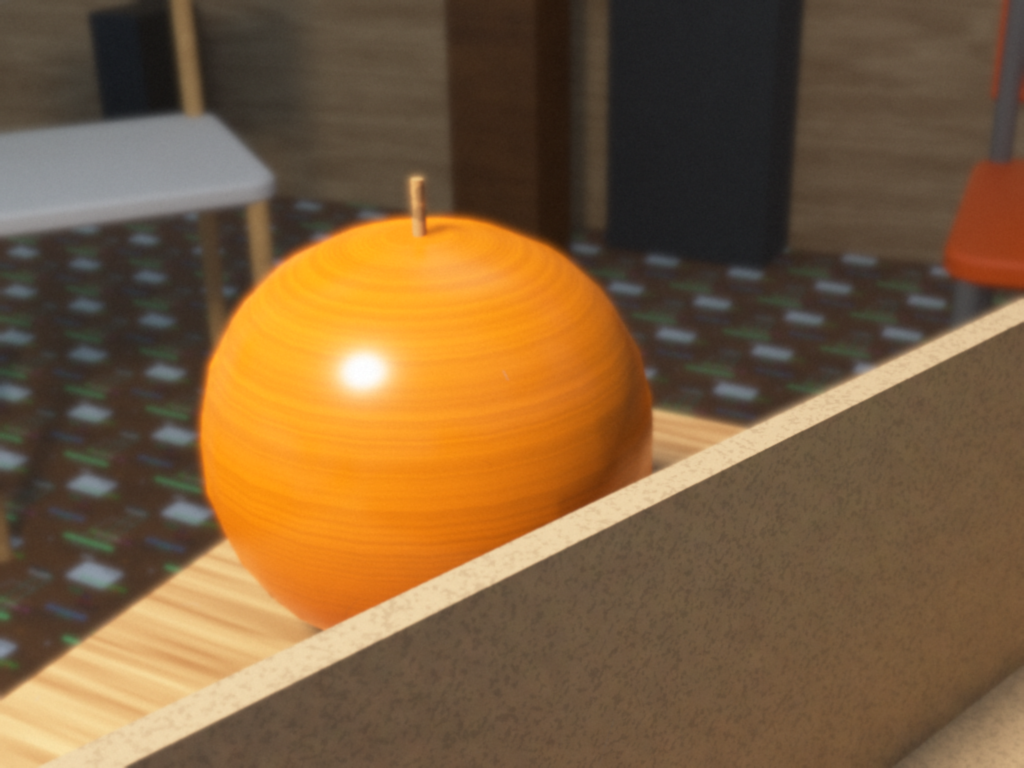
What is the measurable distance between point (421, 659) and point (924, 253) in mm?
2770

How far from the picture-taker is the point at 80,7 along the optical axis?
3.291 metres

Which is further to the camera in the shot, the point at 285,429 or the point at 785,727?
the point at 285,429

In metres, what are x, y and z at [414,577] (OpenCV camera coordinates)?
(-0.016, 0.031, 0.225)

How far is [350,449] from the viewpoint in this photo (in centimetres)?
21.9

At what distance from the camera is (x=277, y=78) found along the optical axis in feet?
10.385

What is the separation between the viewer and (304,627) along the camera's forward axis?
0.270m

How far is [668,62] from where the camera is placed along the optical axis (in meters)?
2.671

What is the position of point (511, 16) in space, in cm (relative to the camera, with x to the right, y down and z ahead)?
(-0.1, -67.1, 252.3)

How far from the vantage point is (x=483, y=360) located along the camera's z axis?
222mm

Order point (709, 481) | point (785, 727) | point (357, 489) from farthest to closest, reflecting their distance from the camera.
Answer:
point (357, 489)
point (785, 727)
point (709, 481)

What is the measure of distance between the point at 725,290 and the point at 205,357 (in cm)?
98.4

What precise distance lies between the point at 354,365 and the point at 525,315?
30 millimetres

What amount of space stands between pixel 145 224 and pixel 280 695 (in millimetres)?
3104

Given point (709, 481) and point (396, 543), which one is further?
point (396, 543)

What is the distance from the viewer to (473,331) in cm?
22.4

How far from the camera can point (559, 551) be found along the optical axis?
151 mm

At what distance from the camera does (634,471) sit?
9.49 inches

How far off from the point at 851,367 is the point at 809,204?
24.03 inches

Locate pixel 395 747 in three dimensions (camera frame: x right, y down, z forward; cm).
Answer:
(-1.2, 3.8, 14.3)

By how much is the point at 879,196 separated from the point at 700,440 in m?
2.541

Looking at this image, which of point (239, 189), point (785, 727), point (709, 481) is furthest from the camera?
point (239, 189)

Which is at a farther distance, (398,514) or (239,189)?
(239,189)
